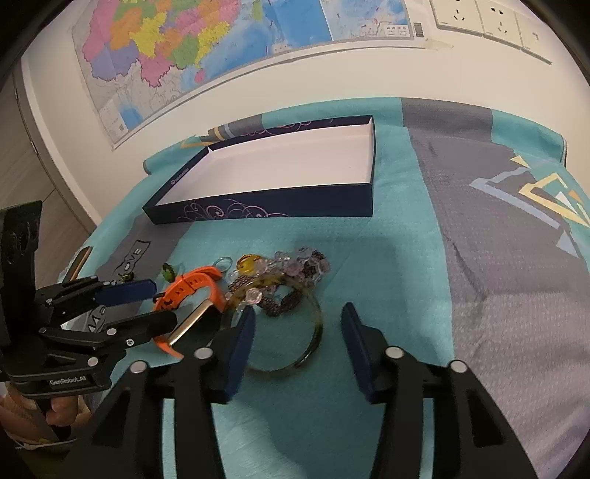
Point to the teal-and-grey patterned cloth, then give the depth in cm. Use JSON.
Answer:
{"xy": [405, 258], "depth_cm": 13.9}

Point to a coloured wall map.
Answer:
(221, 44)

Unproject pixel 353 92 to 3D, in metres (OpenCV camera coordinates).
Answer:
(0.097, -0.275, 0.301)

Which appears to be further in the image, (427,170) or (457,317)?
(427,170)

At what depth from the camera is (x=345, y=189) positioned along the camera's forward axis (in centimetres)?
15.9

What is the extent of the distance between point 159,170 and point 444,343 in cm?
70.1

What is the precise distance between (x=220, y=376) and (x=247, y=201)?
160 millimetres

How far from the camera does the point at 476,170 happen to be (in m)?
0.173

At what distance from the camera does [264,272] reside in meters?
0.144

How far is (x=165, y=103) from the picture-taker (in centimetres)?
39.2

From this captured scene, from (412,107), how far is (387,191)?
220mm

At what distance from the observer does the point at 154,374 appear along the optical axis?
0.208ft

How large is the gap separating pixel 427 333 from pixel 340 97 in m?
0.379

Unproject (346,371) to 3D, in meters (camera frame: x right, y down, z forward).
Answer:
(0.026, 0.060, 0.104)

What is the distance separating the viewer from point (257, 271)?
147 mm

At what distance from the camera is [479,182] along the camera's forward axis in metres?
0.162

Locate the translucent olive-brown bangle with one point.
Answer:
(317,334)

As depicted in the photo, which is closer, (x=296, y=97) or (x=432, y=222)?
(x=432, y=222)

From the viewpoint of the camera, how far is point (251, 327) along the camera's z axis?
10.9 centimetres

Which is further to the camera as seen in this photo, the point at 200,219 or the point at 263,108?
the point at 263,108
